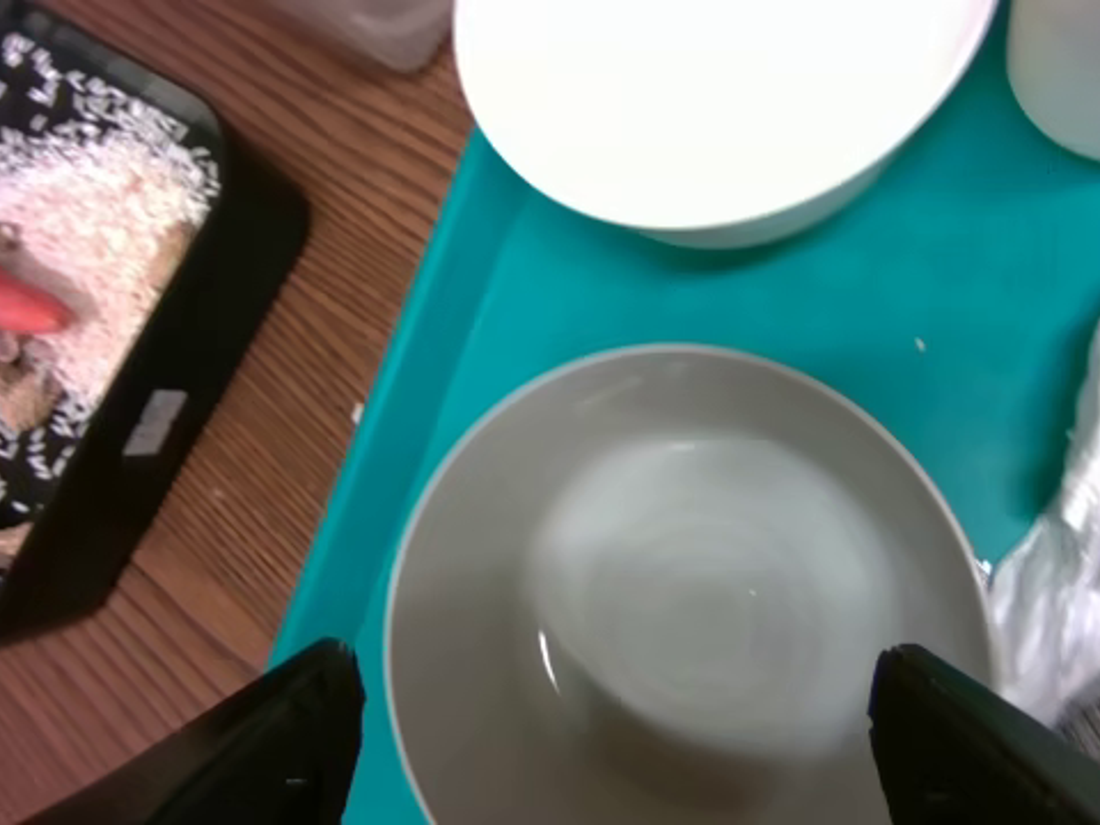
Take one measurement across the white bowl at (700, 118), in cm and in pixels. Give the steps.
Actual span ≈ 9.4 cm
Opposite edges: (480, 123), (917, 123)
Apparent span = 917 - 480 = 437 px
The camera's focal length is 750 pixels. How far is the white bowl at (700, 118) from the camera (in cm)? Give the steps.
Depth = focal length · actual span / apparent span = 750 · 9.4 / 437 = 16.1 cm
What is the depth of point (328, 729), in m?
0.086
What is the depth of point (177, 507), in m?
0.243
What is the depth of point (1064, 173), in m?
0.178
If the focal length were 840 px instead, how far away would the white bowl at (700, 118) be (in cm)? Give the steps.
Depth = focal length · actual span / apparent span = 840 · 9.4 / 437 = 18.1 cm
